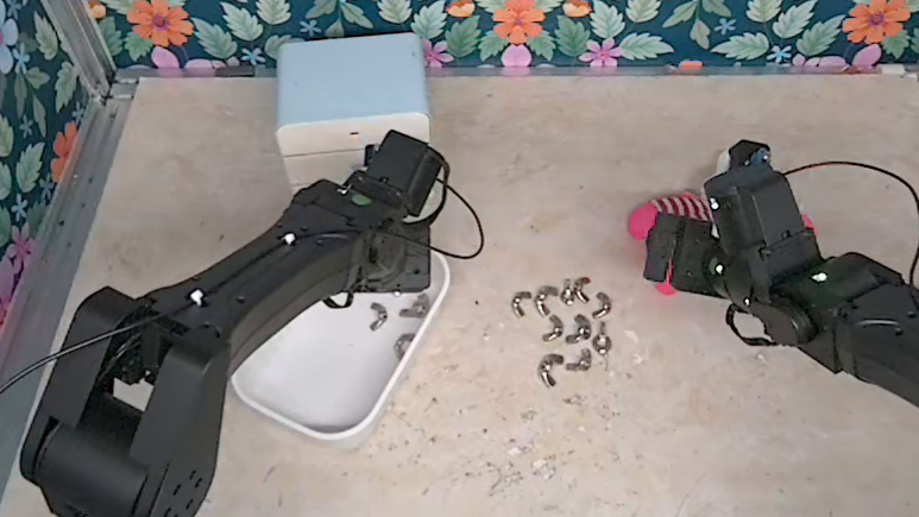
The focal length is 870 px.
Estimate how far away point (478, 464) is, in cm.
88.3
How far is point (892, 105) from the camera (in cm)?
120.3
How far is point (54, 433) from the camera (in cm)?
50.0
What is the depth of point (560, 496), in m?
0.864
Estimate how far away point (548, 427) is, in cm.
90.7
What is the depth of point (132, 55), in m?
1.245
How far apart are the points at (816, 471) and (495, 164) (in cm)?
50.6
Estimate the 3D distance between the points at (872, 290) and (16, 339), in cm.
92.7
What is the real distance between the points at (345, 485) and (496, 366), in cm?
19.9
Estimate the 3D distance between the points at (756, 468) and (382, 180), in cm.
49.2
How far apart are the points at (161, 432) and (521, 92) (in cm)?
80.9
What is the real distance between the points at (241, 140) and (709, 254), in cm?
64.8
